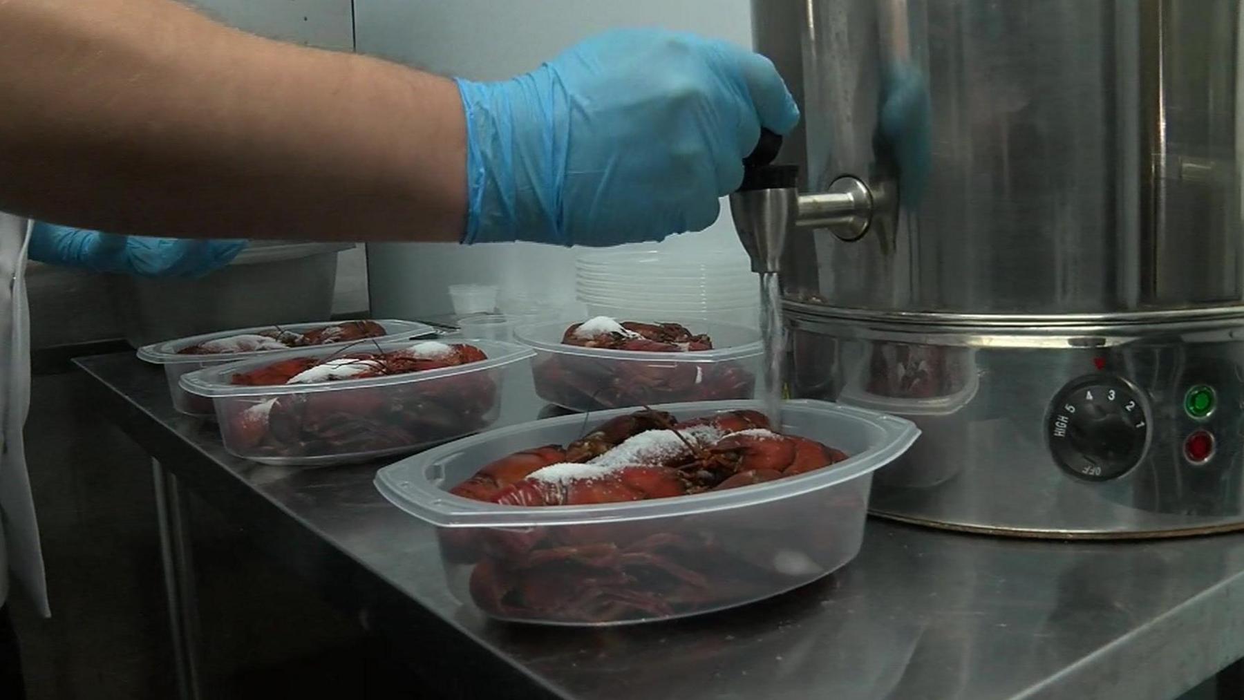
### How distant is the spot at pixel (x=1181, y=356) from the oval plastic food container at (x=648, y=531)? No need to be exact. Tell me briefly.
About 24 centimetres, straight-line.

### Please compare the stack of plastic lid and the spot at pixel (x=1181, y=356) and say which is nearer to the camera. Tell me briefly.
Looks like the spot at pixel (x=1181, y=356).

### How much more depth does the spot at pixel (x=542, y=16) have than the spot at pixel (x=1063, y=237)? No need to be exact. Answer in a sentence.
The spot at pixel (x=542, y=16) is farther by 83 centimetres.

